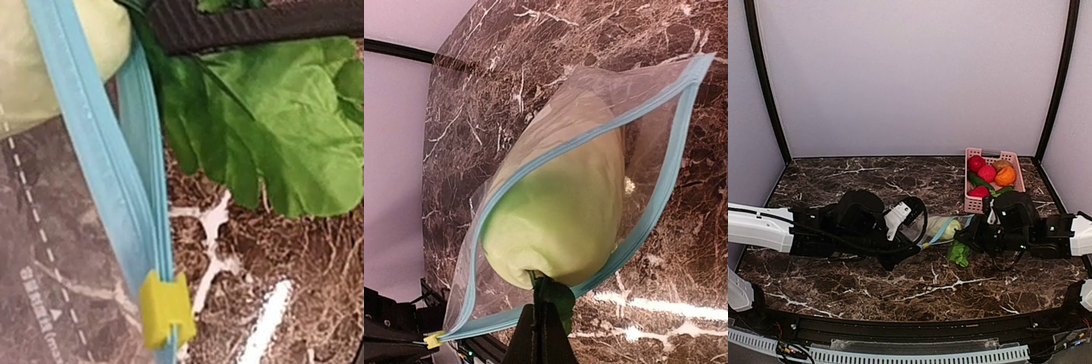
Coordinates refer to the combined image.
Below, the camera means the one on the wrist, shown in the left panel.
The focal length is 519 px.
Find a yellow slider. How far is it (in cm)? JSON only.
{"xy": [165, 309], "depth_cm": 10.1}
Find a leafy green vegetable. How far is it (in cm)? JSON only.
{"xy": [272, 108], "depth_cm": 14.3}
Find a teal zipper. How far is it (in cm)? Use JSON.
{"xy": [86, 115], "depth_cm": 12.6}
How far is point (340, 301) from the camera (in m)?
0.275
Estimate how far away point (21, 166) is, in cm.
26.7
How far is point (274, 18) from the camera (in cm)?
14.0
